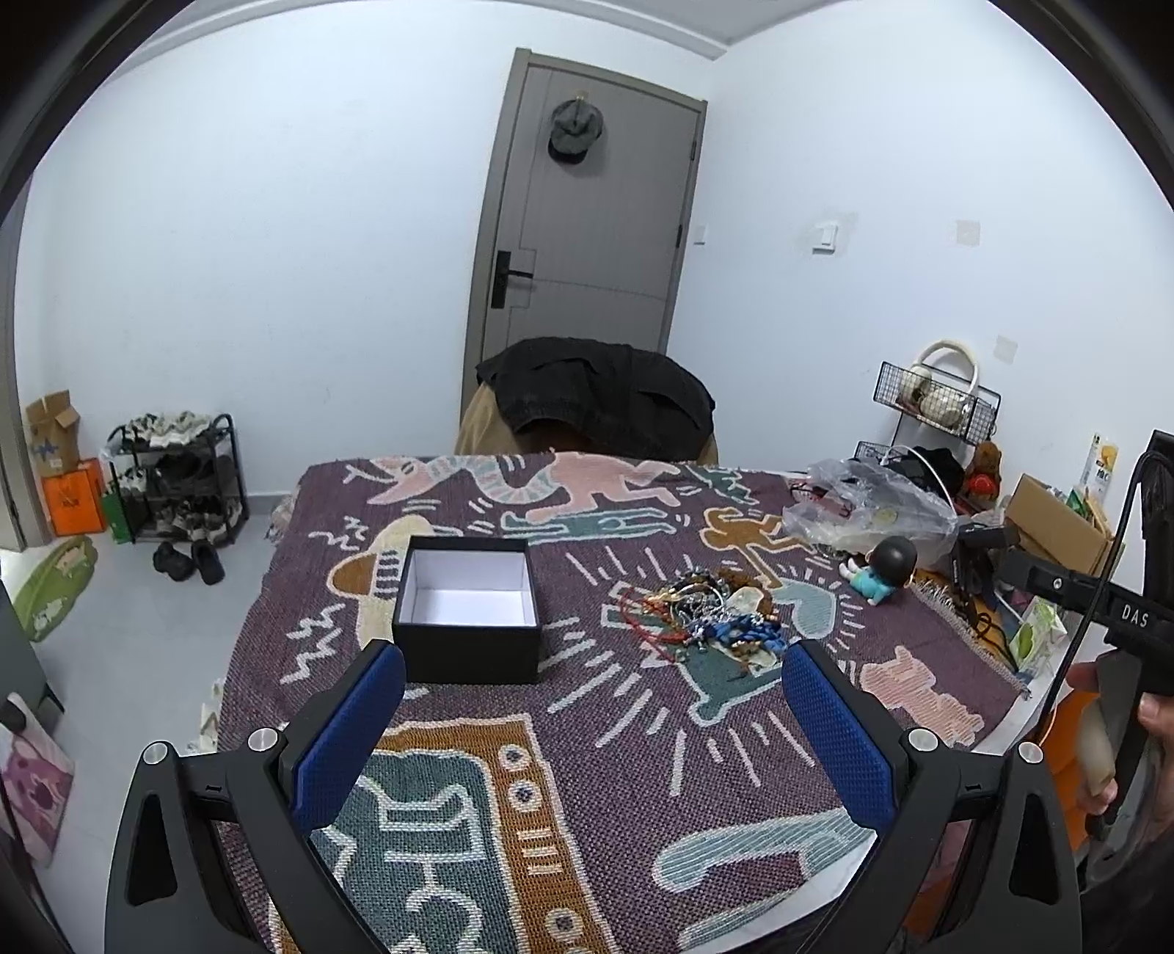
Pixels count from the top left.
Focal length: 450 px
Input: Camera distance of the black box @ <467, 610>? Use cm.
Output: 37.8 cm
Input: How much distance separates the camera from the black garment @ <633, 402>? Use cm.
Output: 86.9 cm
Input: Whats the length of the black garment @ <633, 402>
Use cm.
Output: 48.6 cm
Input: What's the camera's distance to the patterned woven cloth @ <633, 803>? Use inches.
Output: 9.5 in
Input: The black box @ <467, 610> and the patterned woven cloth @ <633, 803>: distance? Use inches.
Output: 8.5 in
